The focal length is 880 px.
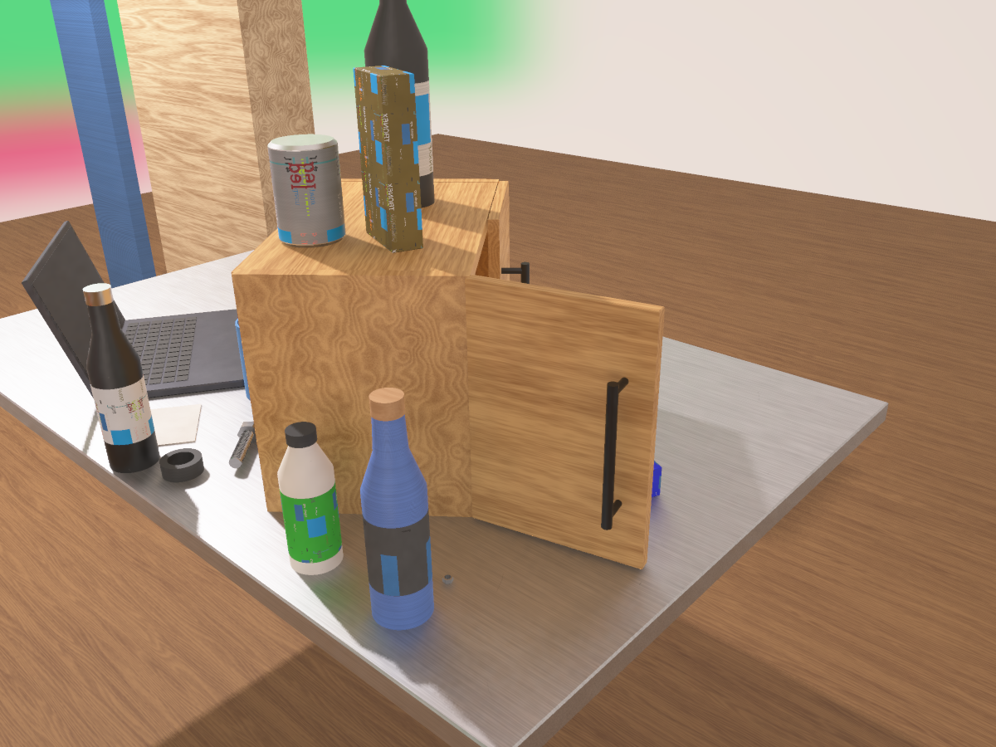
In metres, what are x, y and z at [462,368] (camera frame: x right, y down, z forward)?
(-0.036, -0.006, 0.913)

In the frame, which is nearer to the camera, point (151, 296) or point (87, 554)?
point (151, 296)

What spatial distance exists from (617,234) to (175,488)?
12.141 feet

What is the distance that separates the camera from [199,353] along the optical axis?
1.388m

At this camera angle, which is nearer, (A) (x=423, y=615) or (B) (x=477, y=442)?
(A) (x=423, y=615)

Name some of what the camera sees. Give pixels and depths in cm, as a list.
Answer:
- can (307, 190): 93.5 cm
- box (389, 156): 90.0 cm

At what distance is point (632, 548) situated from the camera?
2.930 feet

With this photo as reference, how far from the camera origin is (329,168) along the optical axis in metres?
0.939

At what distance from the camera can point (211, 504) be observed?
1.023m

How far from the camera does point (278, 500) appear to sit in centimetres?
100.0

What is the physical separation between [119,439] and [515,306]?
1.779 ft

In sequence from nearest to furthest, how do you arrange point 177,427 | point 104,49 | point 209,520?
point 209,520 < point 177,427 < point 104,49

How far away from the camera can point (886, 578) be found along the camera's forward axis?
2011 millimetres

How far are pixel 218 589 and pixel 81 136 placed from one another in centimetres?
185.1

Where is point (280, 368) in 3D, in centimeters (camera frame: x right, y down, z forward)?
(-22.8, -0.5, 92.8)

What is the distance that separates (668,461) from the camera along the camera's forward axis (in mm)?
1095

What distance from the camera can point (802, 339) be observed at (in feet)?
10.703

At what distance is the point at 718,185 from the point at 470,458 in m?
4.849
